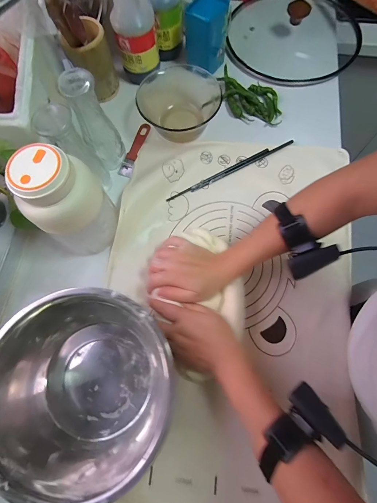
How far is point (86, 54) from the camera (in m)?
0.520
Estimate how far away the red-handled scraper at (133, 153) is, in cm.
55.9
